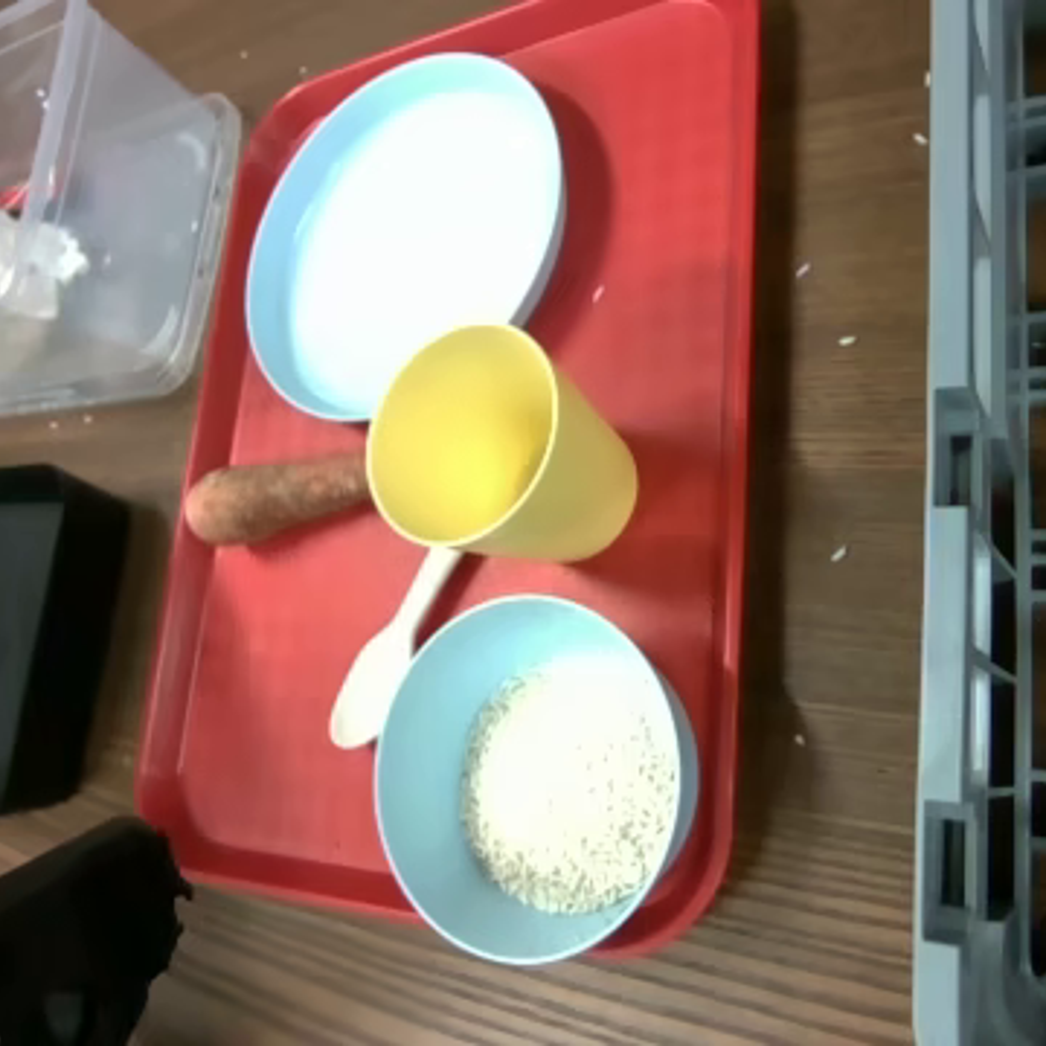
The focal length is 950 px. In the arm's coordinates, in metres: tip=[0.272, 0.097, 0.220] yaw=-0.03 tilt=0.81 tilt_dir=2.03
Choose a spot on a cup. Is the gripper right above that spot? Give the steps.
Cup: pixel (495, 460)
Where the gripper would land: (937, 809)
Offset right in the picture ≈ -0.145 m
Offset up in the picture ≈ 0.124 m
Picture right, in the arm's axes = (cos(yaw), sin(yaw)) = (cos(-0.03), sin(-0.03)) = (1.000, -0.030)
Picture up, in the arm's axes = (-sin(yaw), cos(yaw)) = (0.030, 1.000)
Move = offset right * picture right + offset up * picture up = -0.145 * (1.000, -0.030) + 0.124 * (0.030, 1.000) = (-0.141, 0.128) m
Target = tip + move = (0.272, 0.097) + (-0.141, 0.128) = (0.131, 0.225) m
Distance to move = sqrt((-0.141)^2 + 0.128^2) = 0.190 m
Lined up (within 0.02 m)? 0.190 >= 0.02, so no
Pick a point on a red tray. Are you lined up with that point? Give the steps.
Red tray: pixel (637, 68)
Where the gripper would land: (937, 809)
Offset right in the picture ≈ -0.102 m
Offset up in the picture ≈ 0.313 m
Picture right, in the arm's axes = (cos(yaw), sin(yaw)) = (cos(-0.03), sin(-0.03)) = (1.000, -0.030)
Picture up, in the arm's axes = (-sin(yaw), cos(yaw)) = (0.030, 1.000)
Move = offset right * picture right + offset up * picture up = -0.102 * (1.000, -0.030) + 0.313 * (0.030, 1.000) = (-0.093, 0.316) m
Target = tip + move = (0.272, 0.097) + (-0.093, 0.316) = (0.179, 0.413) m
Distance to move = sqrt((-0.093)^2 + 0.316^2) = 0.329 m
Lined up (within 0.02 m)? 0.329 >= 0.02, so no
